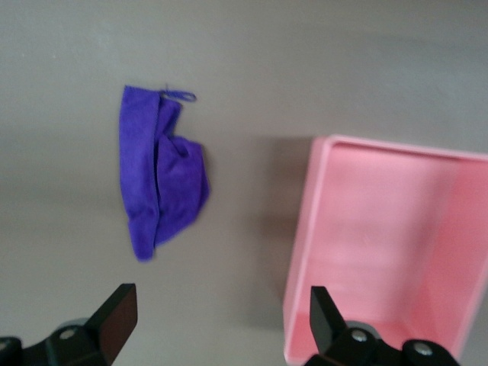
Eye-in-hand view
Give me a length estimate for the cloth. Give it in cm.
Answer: about 21.8 centimeters
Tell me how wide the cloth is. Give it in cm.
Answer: about 12.3 centimeters
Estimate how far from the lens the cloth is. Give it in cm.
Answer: about 41.4 centimeters
